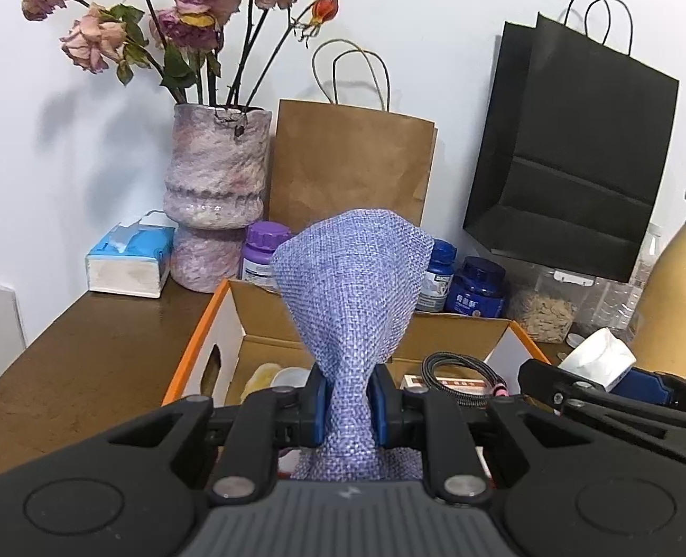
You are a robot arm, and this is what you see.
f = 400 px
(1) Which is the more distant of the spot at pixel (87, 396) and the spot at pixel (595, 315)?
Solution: The more distant is the spot at pixel (595, 315).
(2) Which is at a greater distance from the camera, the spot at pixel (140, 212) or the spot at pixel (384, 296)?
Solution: That's the spot at pixel (140, 212).
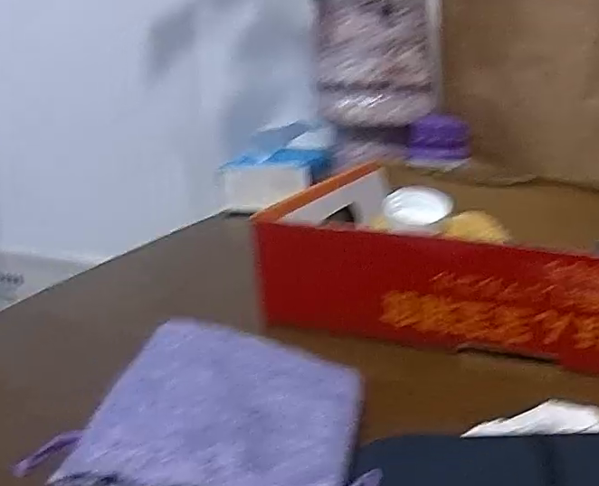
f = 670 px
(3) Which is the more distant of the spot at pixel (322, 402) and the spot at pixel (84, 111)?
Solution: The more distant is the spot at pixel (84, 111).
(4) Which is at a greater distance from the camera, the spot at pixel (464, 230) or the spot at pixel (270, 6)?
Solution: That's the spot at pixel (270, 6).
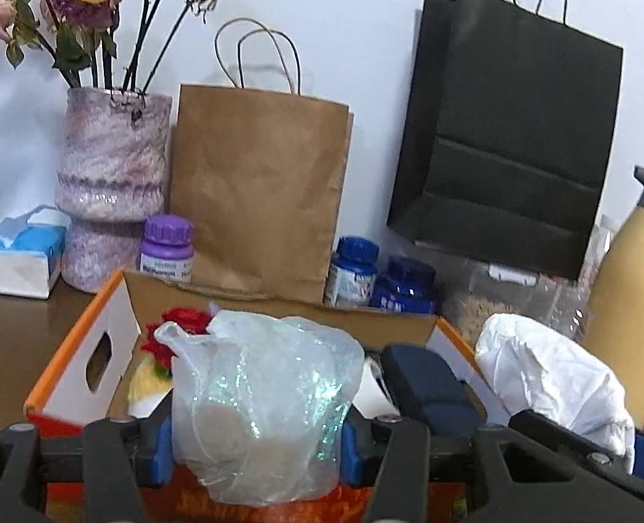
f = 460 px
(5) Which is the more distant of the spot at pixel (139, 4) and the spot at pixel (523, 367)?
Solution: The more distant is the spot at pixel (139, 4).
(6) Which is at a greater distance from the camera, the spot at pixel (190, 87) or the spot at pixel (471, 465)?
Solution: That's the spot at pixel (190, 87).
